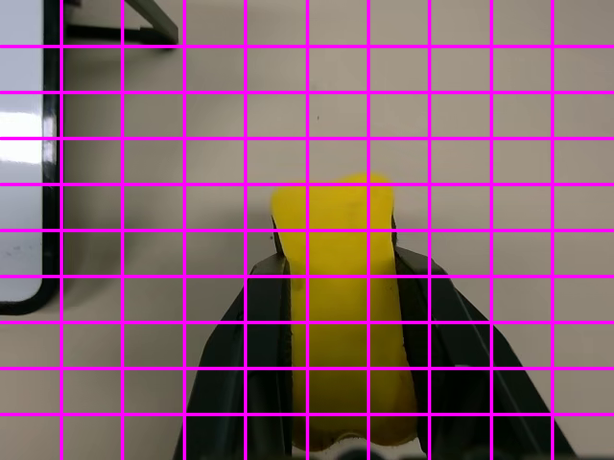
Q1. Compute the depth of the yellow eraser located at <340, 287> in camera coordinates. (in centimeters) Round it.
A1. 9 cm

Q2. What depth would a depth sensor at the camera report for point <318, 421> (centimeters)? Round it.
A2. 8 cm

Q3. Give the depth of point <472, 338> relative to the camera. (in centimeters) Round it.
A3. 6 cm

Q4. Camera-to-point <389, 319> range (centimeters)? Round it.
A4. 8 cm

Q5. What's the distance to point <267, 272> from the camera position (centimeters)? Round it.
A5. 8 cm

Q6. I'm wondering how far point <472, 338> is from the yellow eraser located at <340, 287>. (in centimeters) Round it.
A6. 3 cm

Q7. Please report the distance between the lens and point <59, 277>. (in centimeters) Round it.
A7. 12 cm

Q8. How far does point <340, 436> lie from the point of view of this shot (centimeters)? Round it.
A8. 8 cm

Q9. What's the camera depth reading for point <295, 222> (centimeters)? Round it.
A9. 10 cm

